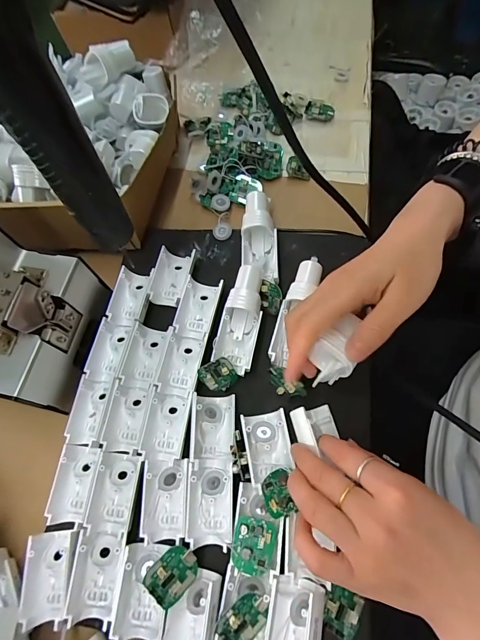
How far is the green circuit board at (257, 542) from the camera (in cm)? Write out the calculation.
Edge pixels: (252, 516), (252, 576)
True span ≈ 4.2 cm
Span in pixels = 576 − 516 = 60 px
Focal length ≈ 360 px
Depth = focal length × true span ÷ span in pixels = 360 × 4.2 ÷ 60 = 25.2 cm
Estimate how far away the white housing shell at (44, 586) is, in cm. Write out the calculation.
Edge pixels: (48, 532), (31, 630)
True span ≈ 7.4 cm
Span in pixels = √((48 − 31)² + (630 − 532)²) = 99 px
Depth = focal length × true span ÷ span in pixels = 360 × 7.4 ÷ 99 = 26.9 cm
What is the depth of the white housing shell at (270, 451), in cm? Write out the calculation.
Edge pixels: (248, 416), (259, 485)
True span ≈ 5.4 cm
Span in pixels = √((259 − 248)² + (485 − 416)²) = 70 px
Depth = focal length × true span ÷ span in pixels = 360 × 5.4 ÷ 70 = 27.8 cm
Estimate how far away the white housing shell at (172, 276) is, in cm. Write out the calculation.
Edge pixels: (194, 249), (171, 307)
True span ≈ 6.0 cm
Span in pixels = √((194 − 171)² + (307 − 249)²) = 62 px
Depth = focal length × true span ÷ span in pixels = 360 × 6.0 ÷ 62 = 34.8 cm
